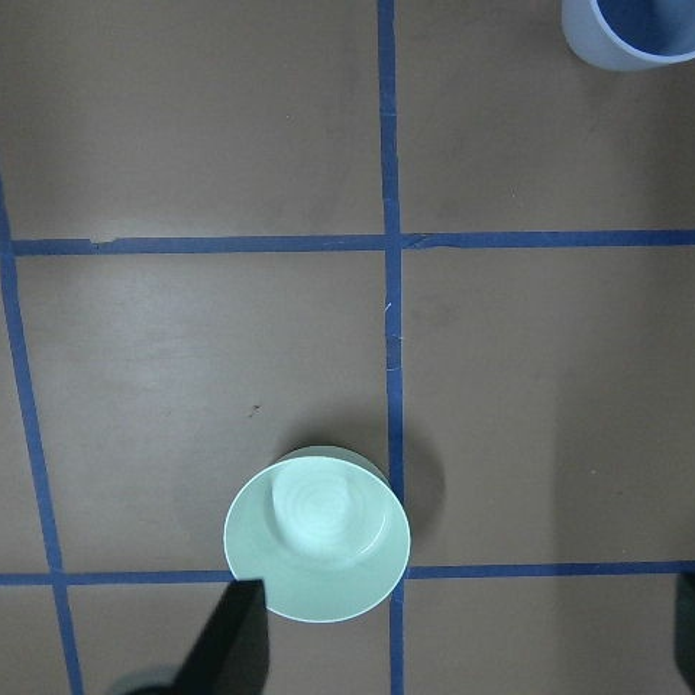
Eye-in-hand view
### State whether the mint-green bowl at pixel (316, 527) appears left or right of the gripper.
left

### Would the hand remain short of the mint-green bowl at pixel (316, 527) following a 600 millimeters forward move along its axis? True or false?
false

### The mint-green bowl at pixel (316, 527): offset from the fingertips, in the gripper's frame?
85 millimeters to the left / 98 millimeters down / 306 millimeters forward

